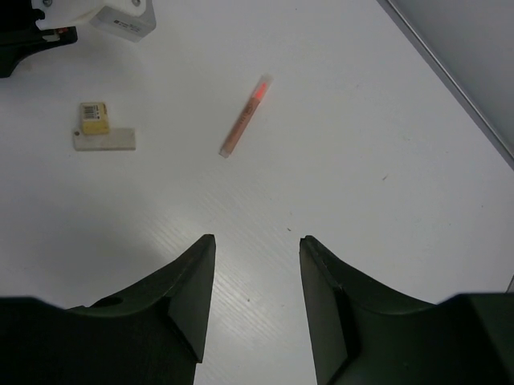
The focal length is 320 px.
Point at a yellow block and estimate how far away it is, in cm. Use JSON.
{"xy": [93, 112], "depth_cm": 29.6}
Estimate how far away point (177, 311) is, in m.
0.082
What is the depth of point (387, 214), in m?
0.422
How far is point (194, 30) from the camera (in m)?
0.367
